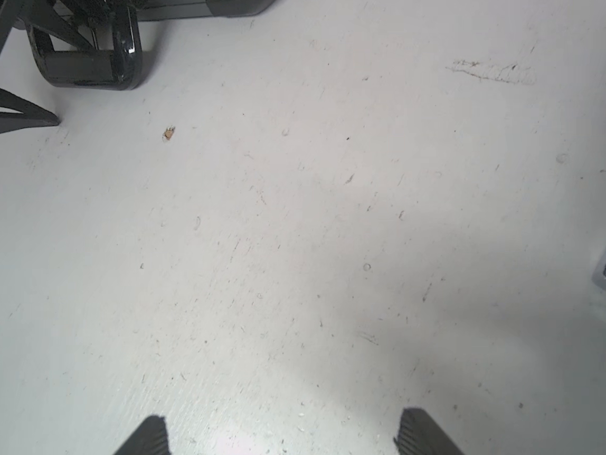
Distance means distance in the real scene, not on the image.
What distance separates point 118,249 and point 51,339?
3.21 inches

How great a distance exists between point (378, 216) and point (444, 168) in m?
0.038

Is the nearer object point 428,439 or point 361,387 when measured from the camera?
point 428,439

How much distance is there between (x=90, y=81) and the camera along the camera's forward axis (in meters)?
0.271

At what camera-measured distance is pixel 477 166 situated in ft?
0.616

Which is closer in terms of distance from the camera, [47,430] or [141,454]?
[141,454]

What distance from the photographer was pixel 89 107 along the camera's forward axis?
11.25 inches

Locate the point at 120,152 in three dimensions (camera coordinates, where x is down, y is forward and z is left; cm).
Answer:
(-5.5, 26.1, 14.6)

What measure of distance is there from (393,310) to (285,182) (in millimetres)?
89

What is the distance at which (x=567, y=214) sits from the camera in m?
0.172

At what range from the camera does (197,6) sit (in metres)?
0.254

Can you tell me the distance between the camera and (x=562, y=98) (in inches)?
7.25

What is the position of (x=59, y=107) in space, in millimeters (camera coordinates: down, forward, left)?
(-106, 300, 231)

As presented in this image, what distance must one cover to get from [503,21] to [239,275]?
0.614 feet

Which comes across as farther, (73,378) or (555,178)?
(73,378)

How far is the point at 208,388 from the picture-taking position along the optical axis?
19.3 cm

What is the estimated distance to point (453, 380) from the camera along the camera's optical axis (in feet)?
0.543

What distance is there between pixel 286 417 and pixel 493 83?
187 mm

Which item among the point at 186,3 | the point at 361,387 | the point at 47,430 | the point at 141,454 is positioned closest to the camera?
the point at 141,454

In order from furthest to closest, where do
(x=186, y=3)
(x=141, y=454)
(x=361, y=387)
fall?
(x=186, y=3)
(x=361, y=387)
(x=141, y=454)

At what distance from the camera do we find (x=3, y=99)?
25.1 centimetres

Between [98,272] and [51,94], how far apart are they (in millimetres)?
196

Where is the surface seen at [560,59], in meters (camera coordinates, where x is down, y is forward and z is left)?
(-0.074, 0.189, -0.118)
